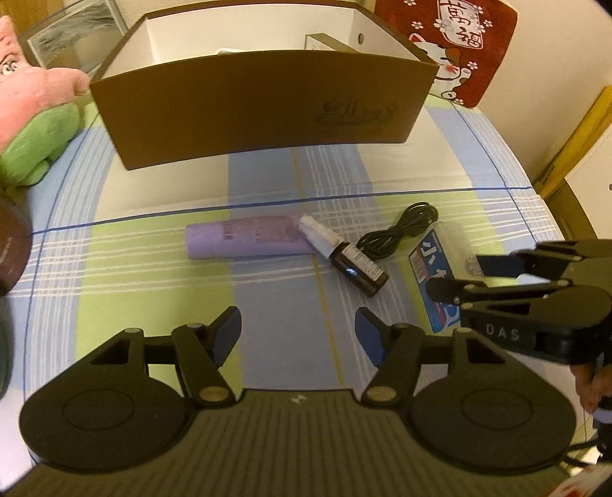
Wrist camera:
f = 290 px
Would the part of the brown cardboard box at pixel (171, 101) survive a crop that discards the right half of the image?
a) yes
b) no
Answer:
a
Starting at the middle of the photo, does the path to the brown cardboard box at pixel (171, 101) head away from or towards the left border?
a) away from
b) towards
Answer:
b
